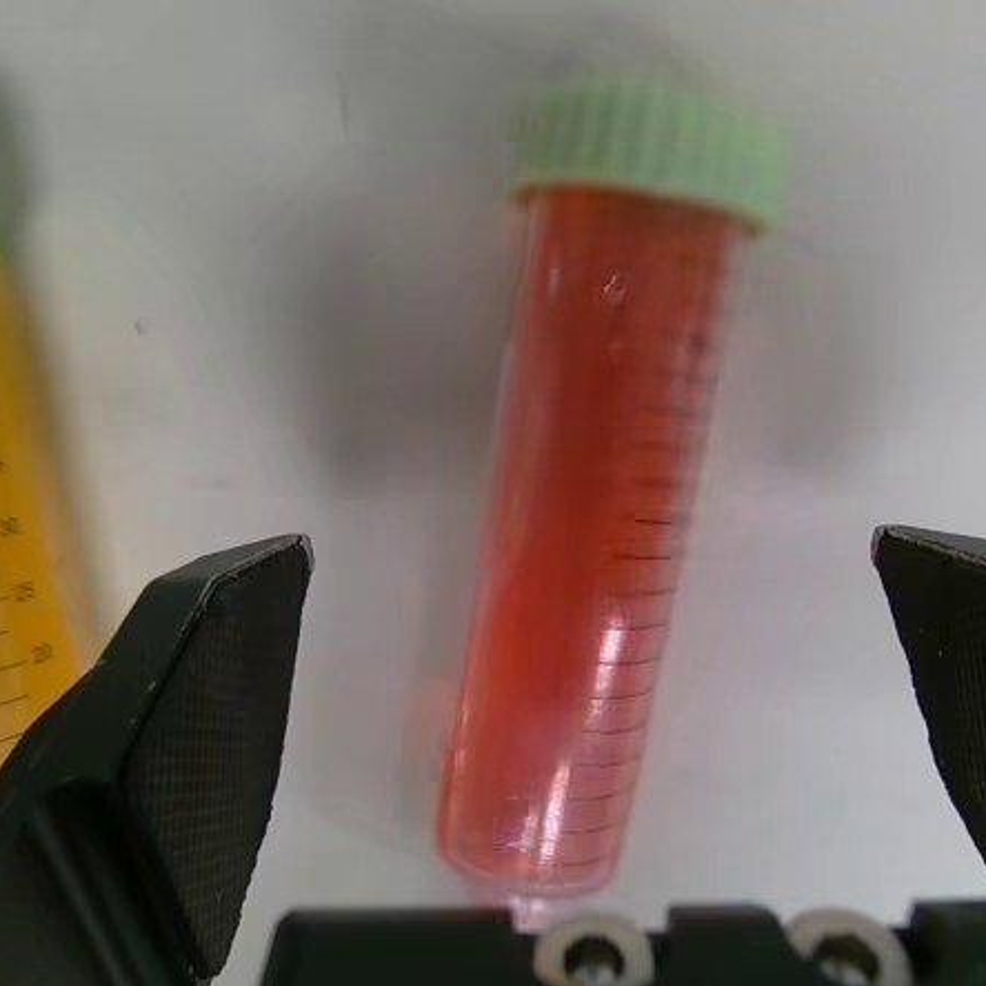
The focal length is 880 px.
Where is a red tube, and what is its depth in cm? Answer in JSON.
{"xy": [596, 511], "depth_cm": 11.0}
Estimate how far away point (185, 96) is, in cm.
11.9
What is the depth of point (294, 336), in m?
0.125
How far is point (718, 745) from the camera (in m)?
0.134
